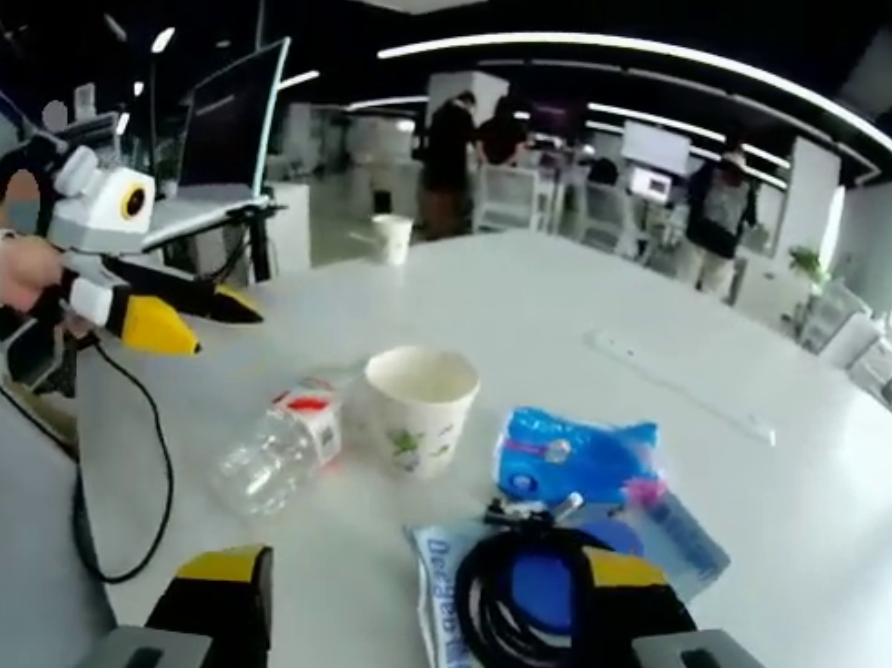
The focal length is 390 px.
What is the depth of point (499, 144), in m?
2.568
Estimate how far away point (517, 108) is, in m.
2.695
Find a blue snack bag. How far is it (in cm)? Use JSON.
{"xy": [552, 457], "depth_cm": 27.8}
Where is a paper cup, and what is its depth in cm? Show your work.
Position in the image: (419, 390)
Opposite edges: (408, 476), (426, 348)
Apparent span = sqrt((426 - 408)^2 + (476 - 348)^2) = 129 px
True span ≈ 9.2 cm
Depth = focal length * true span / apparent span = 390 * 9.2 / 129 = 27.8 cm
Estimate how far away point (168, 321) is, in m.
0.171
